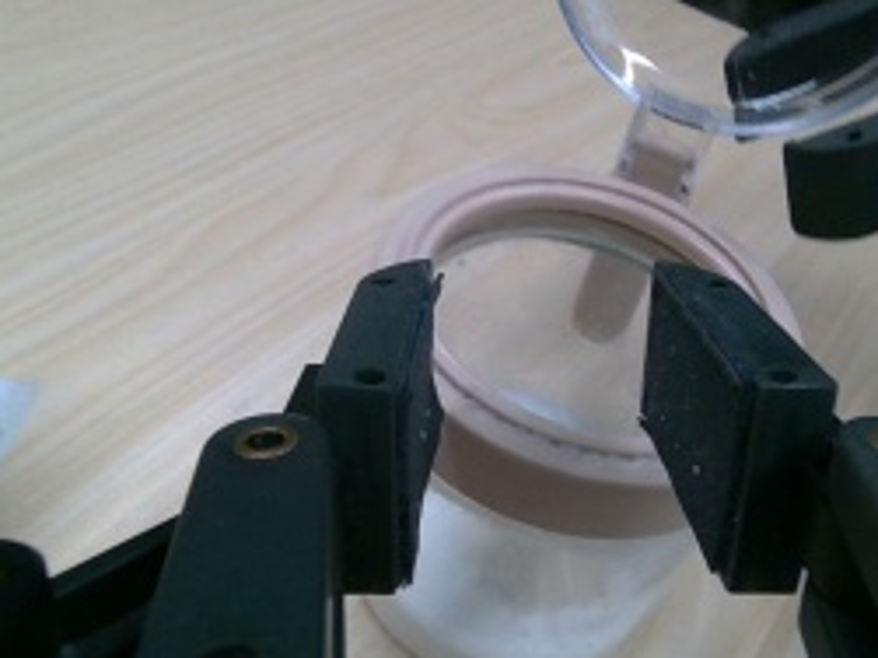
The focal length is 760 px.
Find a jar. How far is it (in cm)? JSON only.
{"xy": [554, 537], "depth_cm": 12.9}
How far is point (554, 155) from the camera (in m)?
0.338
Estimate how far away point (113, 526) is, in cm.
18.8
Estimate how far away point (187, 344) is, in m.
0.231
